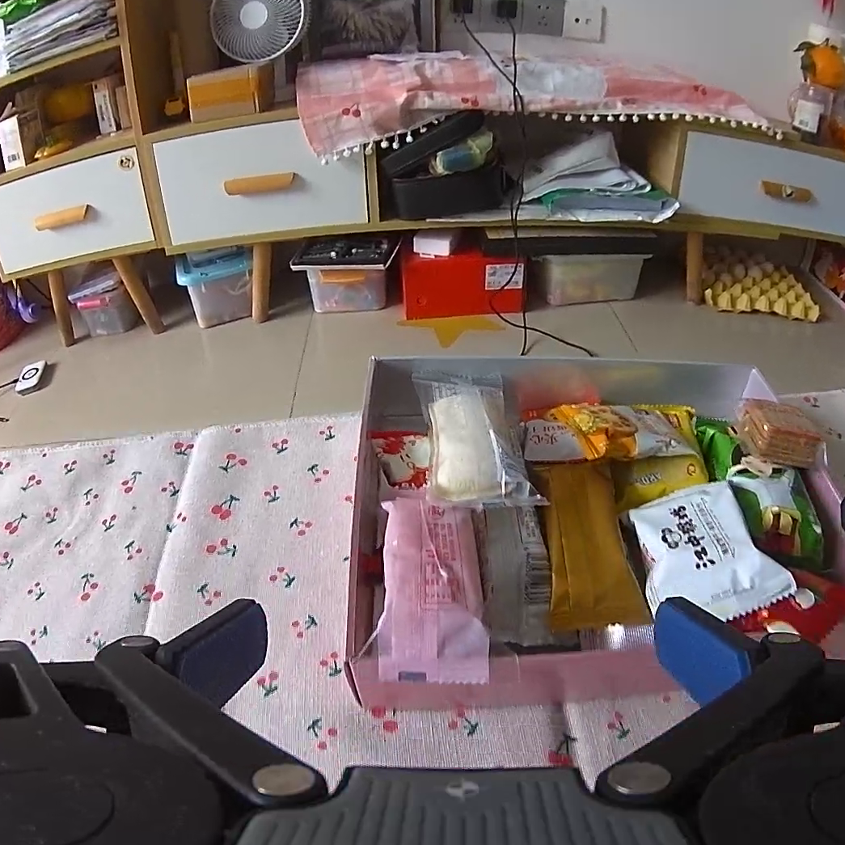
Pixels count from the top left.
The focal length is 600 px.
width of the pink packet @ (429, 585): 3.6 centimetres
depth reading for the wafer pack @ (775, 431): 28.0 centimetres
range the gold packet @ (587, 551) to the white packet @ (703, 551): 5.2 centimetres
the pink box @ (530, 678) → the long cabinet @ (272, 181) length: 91.5 centimetres
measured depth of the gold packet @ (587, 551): 26.0 centimetres
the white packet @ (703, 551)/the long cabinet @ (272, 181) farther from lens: the long cabinet
